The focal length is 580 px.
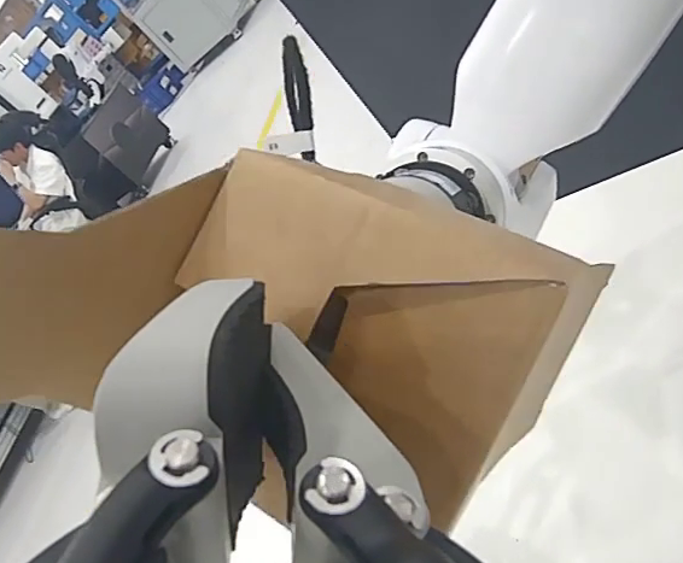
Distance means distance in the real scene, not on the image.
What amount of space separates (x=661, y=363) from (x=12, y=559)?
2.636m

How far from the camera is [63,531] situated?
207.3 centimetres

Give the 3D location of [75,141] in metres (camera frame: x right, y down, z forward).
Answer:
(-1.919, -1.029, 4.037)

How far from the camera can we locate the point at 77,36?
21.541 feet

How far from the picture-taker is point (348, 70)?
1.145m

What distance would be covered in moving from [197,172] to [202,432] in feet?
12.938

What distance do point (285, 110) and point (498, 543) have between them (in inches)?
127.92

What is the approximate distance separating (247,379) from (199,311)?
17mm

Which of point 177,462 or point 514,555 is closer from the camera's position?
point 177,462

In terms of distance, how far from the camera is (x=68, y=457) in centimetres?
245.2

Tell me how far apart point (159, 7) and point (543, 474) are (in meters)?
6.146

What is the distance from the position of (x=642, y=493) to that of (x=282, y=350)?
1.195 feet

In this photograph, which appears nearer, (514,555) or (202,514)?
(202,514)

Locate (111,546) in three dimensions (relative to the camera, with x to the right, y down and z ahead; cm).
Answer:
(-3.0, 3.5, 7.0)

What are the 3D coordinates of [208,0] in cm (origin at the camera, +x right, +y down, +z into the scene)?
(-126.2, -267.3, 553.8)

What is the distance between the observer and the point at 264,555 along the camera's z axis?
1.822 ft

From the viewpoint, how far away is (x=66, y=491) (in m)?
2.254

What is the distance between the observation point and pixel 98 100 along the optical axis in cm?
466.9

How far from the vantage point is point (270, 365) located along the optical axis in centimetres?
11.9

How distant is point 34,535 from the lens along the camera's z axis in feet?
7.200
